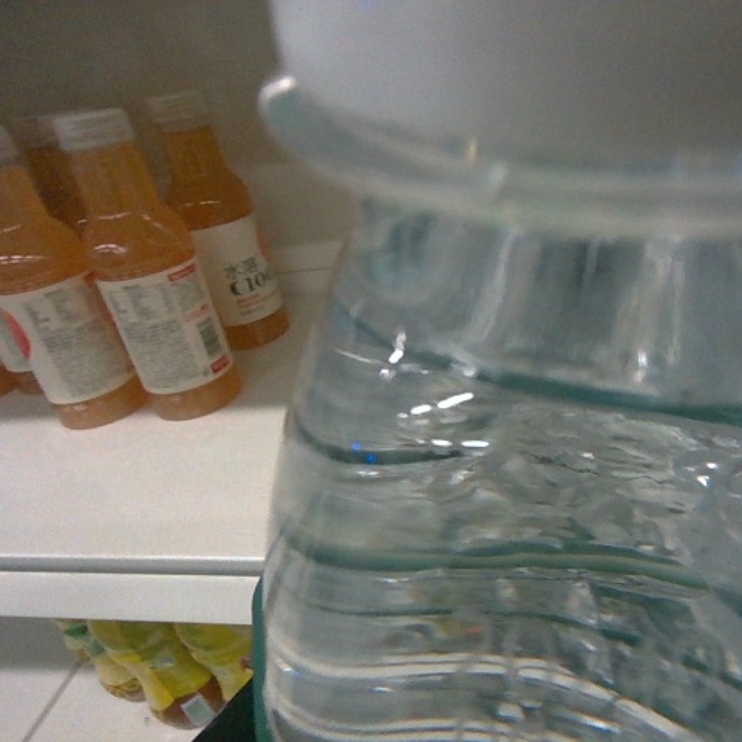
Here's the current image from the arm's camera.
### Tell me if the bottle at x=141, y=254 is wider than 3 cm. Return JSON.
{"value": true}

